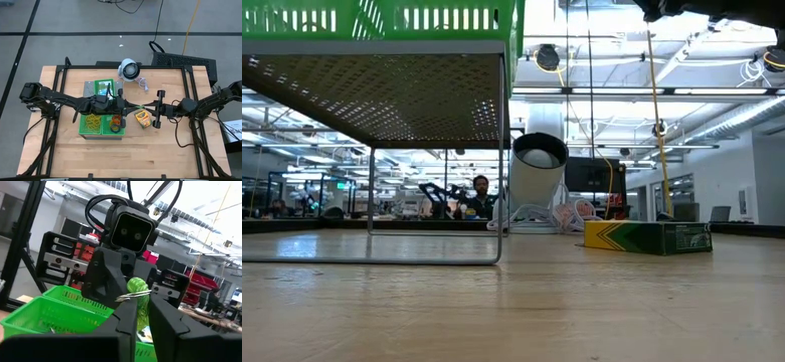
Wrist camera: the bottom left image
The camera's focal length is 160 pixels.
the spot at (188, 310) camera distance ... 2.4 metres.
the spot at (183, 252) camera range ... 4.8 metres.
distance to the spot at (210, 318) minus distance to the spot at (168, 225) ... -2.0 metres.
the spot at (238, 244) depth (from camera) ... 4.3 metres.
